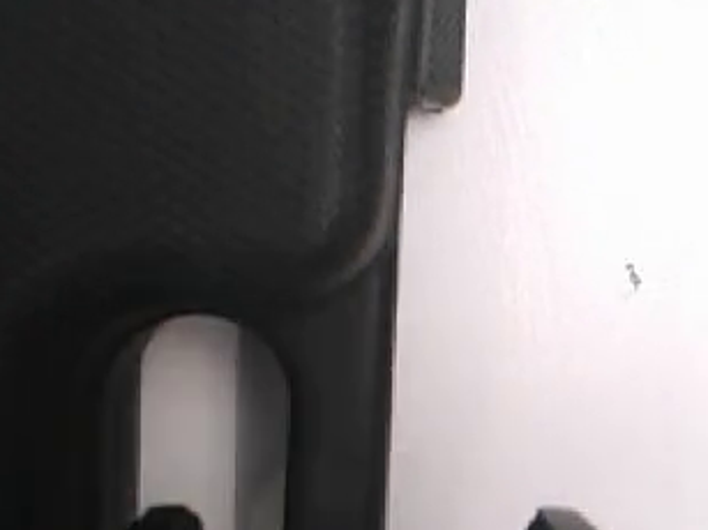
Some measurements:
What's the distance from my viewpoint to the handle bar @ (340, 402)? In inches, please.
5.9 inches
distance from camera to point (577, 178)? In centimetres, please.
18.8 centimetres
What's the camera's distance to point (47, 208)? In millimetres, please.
134 millimetres
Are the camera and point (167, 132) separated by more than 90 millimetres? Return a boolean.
true
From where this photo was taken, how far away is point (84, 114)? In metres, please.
0.134 metres
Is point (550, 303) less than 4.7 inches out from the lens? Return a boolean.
false
